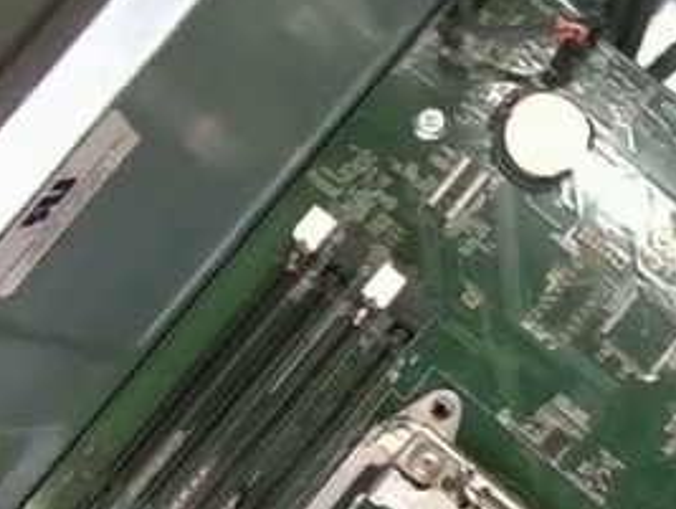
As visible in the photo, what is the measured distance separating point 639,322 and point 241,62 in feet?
0.423

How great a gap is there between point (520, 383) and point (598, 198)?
0.049 metres

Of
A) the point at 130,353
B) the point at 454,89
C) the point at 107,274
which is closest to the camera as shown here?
the point at 107,274

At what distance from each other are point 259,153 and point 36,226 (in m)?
0.082

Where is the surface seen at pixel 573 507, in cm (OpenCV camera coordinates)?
(5.6, 6.1, 23.7)

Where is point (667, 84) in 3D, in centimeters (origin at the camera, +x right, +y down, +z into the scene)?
(8.5, -4.4, 26.9)

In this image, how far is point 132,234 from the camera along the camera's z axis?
0.575ft

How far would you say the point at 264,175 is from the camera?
0.759 ft

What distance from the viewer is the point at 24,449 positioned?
8.27 inches

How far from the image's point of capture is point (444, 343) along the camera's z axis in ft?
0.798

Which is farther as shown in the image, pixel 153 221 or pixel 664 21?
pixel 664 21

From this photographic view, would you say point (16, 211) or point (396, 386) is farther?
point (396, 386)

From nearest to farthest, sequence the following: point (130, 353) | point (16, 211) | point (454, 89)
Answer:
point (16, 211) < point (130, 353) < point (454, 89)

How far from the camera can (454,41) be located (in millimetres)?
254

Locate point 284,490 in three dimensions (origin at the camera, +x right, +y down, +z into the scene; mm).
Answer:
(-13, 57, 237)

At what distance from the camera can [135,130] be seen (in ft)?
0.467

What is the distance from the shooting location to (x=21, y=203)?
0.319 feet

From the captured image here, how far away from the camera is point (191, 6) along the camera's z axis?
0.100 metres

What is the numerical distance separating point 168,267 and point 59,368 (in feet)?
0.111

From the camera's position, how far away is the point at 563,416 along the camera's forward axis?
0.241 metres

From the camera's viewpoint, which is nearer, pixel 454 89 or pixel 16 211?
pixel 16 211

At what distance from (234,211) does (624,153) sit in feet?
0.316

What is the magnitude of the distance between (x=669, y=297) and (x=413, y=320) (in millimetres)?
65
